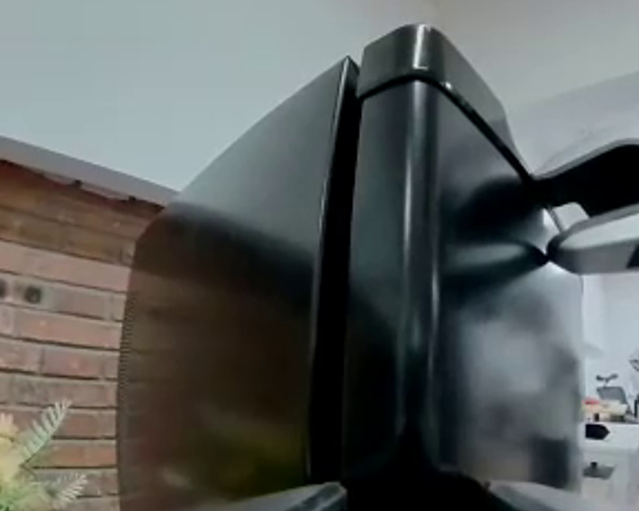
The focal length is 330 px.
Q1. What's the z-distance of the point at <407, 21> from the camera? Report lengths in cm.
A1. The camera is 145.2 centimeters from the point at <407, 21>.

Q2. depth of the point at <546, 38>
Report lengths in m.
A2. Estimated at 1.147 meters.

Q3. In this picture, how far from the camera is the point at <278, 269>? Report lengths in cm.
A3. 13.9 centimeters from the camera.

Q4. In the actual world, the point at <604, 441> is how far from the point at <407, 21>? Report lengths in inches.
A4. I get 90.8 inches.

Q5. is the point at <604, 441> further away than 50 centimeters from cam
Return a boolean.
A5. True

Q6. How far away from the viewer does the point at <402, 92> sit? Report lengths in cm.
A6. The camera is 12.3 centimeters from the point at <402, 92>.

